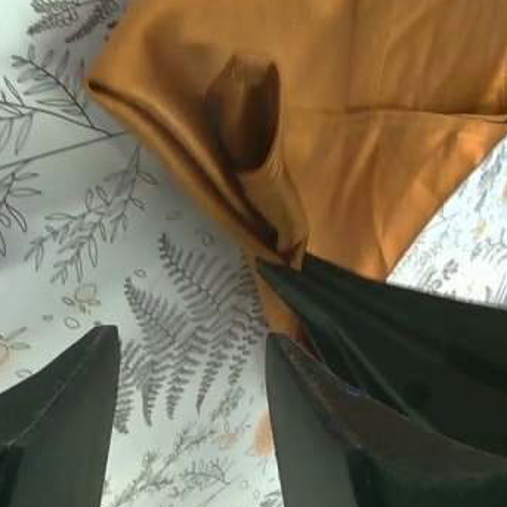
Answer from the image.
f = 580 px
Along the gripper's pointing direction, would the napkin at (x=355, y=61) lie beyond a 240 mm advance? Nope
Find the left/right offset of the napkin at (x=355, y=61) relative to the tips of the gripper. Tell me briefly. Maybe 65 mm to the right.
